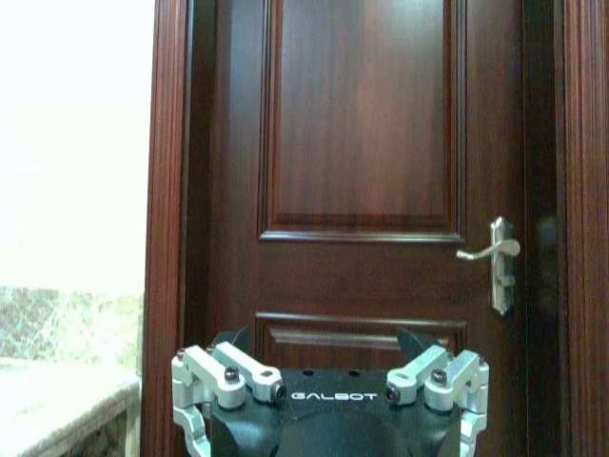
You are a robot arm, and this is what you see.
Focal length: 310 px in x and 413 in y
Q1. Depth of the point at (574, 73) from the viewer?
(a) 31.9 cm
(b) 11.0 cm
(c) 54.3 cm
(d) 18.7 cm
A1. (c)

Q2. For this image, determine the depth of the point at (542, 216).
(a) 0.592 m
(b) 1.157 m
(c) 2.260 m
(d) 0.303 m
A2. (a)

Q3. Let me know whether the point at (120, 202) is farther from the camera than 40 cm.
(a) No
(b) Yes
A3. (b)

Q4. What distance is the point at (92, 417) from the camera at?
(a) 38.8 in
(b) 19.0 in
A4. (b)

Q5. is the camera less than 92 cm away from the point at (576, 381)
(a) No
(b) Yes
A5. (b)

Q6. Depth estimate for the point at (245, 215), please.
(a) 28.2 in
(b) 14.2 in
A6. (a)

